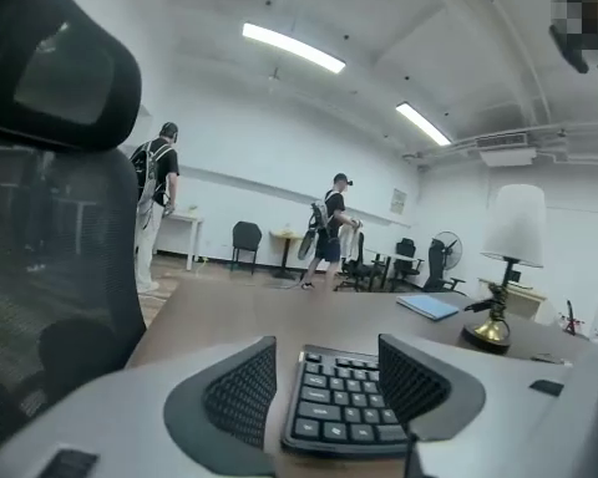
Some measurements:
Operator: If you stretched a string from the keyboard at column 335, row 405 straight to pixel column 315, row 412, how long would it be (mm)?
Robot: 25
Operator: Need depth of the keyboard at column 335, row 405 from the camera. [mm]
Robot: 158
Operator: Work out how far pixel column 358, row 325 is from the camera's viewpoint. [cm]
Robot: 37.8
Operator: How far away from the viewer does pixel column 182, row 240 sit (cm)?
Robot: 321.9
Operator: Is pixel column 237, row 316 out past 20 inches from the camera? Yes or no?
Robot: No
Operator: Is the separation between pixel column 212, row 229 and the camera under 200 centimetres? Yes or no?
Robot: No
